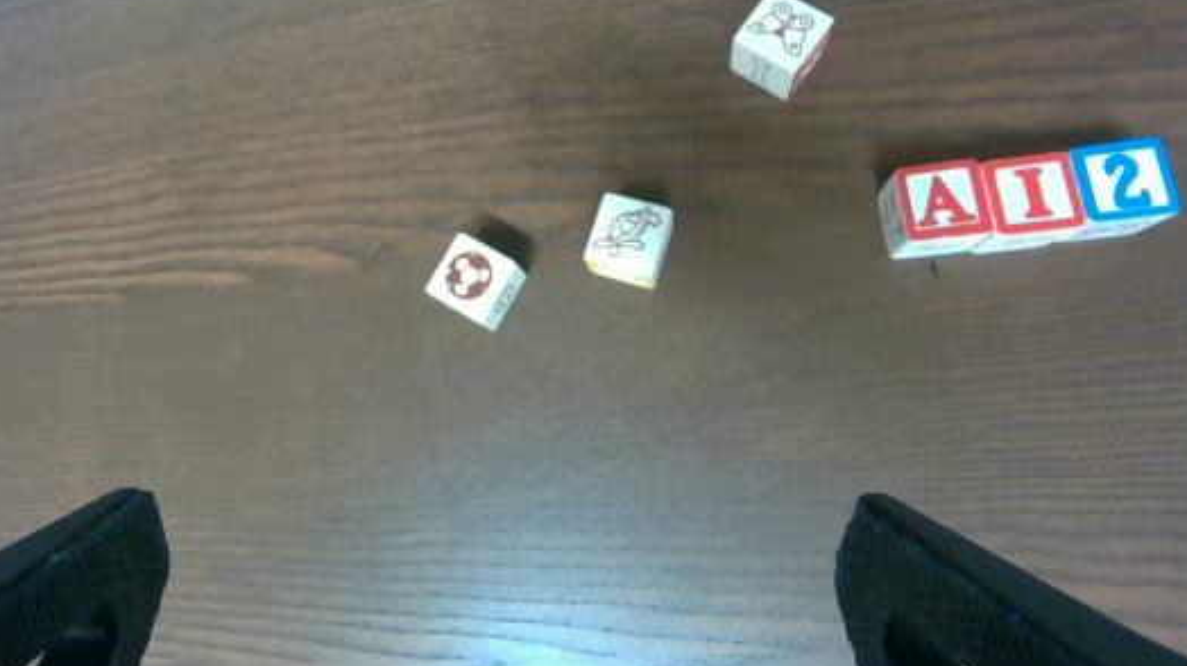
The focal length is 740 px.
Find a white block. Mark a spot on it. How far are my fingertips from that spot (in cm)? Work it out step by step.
Where the fingertips would meet: pixel (488, 530), depth ≈ 9.5 cm
White block: pixel (628, 245), depth ≈ 30.4 cm
Ahead = object depth - fingertip depth = 30.4 - 9.5 = 20.9 cm
Right of the fingertips ≈ 5.6 cm
Down from the fingertips ≈ -4.4 cm
Straight-line distance = √(ahead² + right² + down²) = √(20.9² + 5.6² + (-4.4)²) = 22.1 cm
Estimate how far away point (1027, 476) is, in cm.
27.9
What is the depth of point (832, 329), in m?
0.31
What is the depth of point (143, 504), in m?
0.09
